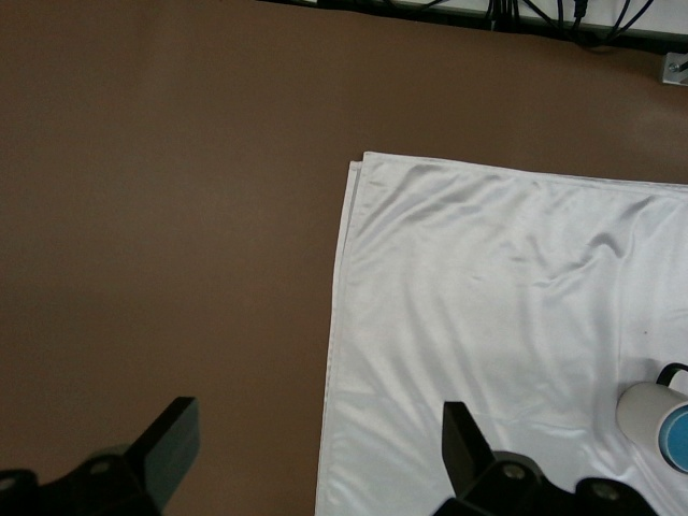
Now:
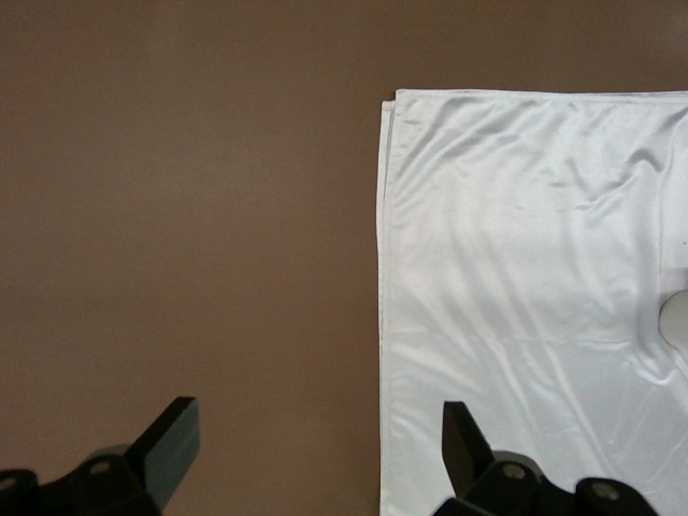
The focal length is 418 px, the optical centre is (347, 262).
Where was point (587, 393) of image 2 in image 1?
hidden
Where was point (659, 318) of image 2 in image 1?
[616, 408]
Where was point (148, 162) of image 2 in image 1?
[122, 195]
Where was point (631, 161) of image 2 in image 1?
[593, 244]
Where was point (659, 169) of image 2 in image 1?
[620, 255]
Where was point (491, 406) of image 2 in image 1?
[434, 482]
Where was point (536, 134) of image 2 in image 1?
[499, 208]
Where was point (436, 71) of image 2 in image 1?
[405, 138]
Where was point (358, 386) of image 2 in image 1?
[298, 442]
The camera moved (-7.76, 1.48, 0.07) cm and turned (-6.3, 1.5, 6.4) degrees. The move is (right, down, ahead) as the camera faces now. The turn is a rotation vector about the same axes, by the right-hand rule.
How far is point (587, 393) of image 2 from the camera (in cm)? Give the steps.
Same point in image 1: hidden, so can't triangulate
Depth by eye ≈ 61.7 cm
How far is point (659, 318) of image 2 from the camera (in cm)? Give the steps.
Same point in image 1: (616, 408)
Lens distortion: small
With the camera's turn undone = (616, 408) rotated by (6.3, -1.5, -6.4) degrees = (605, 328)
Disparity in x = 605 − 659 = -54 px
Pixels from centre = 605 − 347 = 258 px
Depth = (focal length × move right − pixels from centre × move ahead) ÷ disparity = (418 × (-7.76) − 258 × 0.07) ÷ (-54) = (-3243.68 − 18.06) ÷ (-54) = -3261.74 ÷ (-54) = 60.4 cm
